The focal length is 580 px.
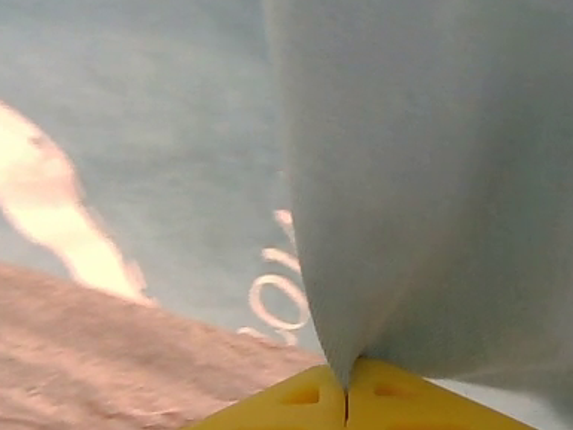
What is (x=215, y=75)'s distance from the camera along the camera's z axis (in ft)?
0.401

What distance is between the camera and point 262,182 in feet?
0.448

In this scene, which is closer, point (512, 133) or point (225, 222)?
point (512, 133)

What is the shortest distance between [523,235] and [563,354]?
0.035 metres

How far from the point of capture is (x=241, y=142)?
0.429 feet

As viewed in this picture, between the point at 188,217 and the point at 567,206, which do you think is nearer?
the point at 567,206

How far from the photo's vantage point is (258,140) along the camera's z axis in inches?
5.11

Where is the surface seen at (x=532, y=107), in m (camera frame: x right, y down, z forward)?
(0.047, -0.021, 0.107)

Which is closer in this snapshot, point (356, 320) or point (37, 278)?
point (356, 320)

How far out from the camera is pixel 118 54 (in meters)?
0.124

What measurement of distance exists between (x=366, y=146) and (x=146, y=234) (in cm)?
6.6

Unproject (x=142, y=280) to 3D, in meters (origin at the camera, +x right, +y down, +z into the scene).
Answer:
(-0.038, 0.017, 0.159)

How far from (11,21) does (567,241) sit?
12.7cm

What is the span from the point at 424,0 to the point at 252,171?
56 mm

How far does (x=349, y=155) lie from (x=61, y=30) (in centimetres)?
6.6

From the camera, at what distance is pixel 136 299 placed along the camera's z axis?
0.529 ft

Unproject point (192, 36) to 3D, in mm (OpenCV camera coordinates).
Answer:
(-19, -37, 118)

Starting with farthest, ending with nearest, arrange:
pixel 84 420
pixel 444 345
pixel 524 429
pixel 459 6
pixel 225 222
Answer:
pixel 84 420 → pixel 225 222 → pixel 444 345 → pixel 459 6 → pixel 524 429

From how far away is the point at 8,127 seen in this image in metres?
0.137

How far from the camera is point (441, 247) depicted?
0.392 feet

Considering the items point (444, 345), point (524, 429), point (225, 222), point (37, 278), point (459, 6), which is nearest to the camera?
point (524, 429)

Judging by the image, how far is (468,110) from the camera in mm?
108

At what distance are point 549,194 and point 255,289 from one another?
3.06 inches
